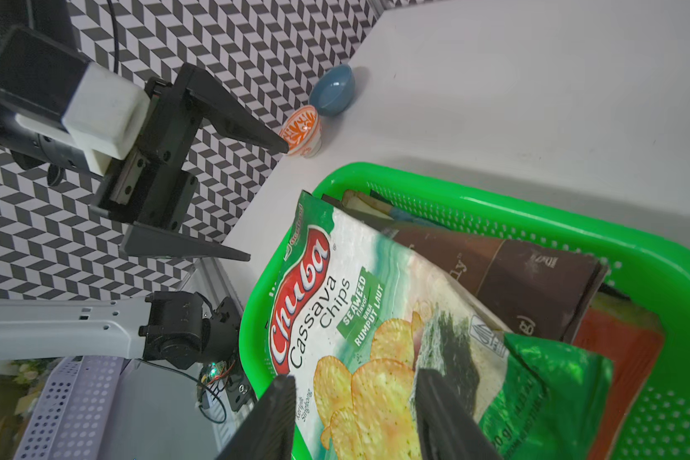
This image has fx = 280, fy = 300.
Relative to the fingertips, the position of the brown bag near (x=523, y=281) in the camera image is higher.
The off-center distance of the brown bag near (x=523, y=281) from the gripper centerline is 0.114 m to the right.
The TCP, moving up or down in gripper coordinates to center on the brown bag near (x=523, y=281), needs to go 0.021 m down.
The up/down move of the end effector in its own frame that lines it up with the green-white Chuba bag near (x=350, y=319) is 0.075 m down.
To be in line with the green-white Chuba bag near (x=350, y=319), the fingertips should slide 0.009 m to the right.
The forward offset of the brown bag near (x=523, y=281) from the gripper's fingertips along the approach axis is 0.078 m.
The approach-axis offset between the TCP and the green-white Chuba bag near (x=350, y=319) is 0.102 m.
